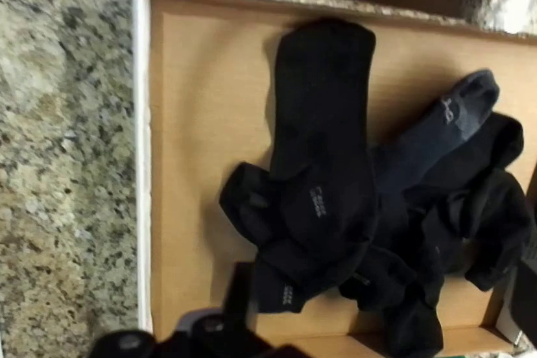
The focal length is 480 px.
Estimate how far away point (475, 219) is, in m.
0.450
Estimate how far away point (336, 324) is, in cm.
50.8
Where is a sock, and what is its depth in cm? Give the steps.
Position in the image: (456, 115)
Edges: (376, 182), (496, 85)
Span in pixels = sqrt((496 - 376)^2 + (182 - 85)^2) = 154 px
True span: about 13.0 cm
Distance from the camera = focal length * true span / span in pixels = 480 * 13.0 / 154 = 40.5 cm
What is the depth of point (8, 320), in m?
0.424
